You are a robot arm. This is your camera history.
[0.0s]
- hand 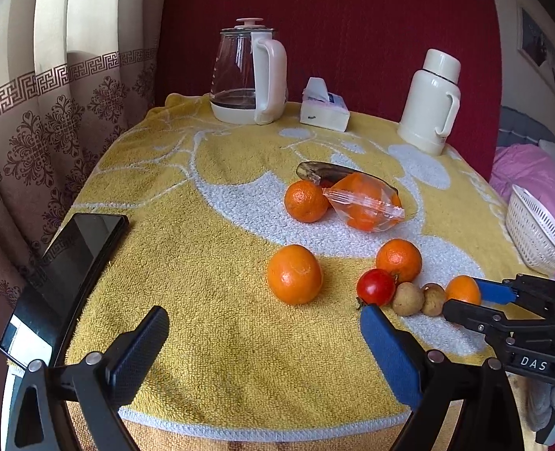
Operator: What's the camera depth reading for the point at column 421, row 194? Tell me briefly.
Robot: About 11.9 in from the camera.
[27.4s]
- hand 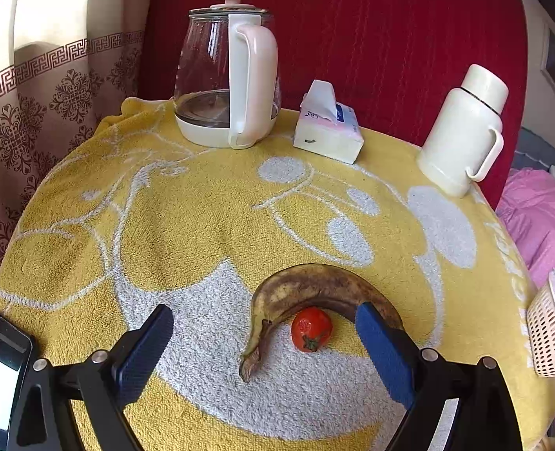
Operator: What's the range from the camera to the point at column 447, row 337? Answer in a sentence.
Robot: It's about 6.4 in away.
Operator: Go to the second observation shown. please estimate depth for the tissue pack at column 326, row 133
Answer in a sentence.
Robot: I'd say 11.8 in.
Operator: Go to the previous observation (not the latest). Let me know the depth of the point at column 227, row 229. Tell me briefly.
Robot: Roughly 8.2 in.
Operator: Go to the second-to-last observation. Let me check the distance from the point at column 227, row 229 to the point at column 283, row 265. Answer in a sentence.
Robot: It comes to 3.0 in.
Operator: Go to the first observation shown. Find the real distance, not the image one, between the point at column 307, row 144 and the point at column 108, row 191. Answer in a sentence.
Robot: That's roughly 10.9 in.
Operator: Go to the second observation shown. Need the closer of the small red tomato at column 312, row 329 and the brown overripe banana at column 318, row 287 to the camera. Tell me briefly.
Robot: Looks like the small red tomato.
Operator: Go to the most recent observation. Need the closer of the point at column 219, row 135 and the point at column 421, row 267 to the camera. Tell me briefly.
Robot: The point at column 421, row 267, it seems.
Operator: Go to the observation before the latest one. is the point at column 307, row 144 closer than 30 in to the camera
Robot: yes
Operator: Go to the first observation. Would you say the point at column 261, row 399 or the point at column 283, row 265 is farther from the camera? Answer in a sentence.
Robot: The point at column 283, row 265 is farther.
